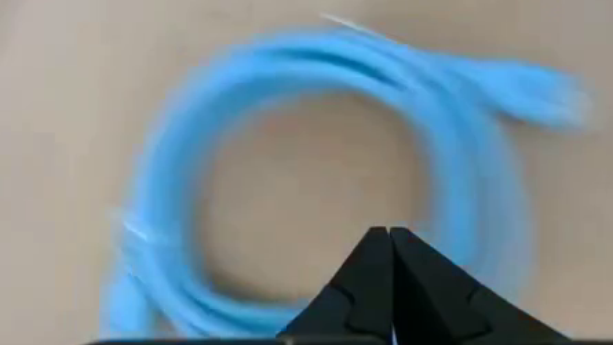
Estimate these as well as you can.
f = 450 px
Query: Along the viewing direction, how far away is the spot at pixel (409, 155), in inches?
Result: 6.3 inches.
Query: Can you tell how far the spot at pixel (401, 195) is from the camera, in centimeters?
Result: Maybe 16.4 centimeters.
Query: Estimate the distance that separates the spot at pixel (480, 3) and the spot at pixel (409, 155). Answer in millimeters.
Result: The distance is about 56 millimeters.
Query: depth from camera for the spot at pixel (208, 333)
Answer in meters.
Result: 0.184 meters from the camera.
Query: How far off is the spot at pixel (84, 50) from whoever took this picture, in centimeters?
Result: Looks like 15.9 centimeters.
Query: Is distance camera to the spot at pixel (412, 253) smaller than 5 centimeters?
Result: No
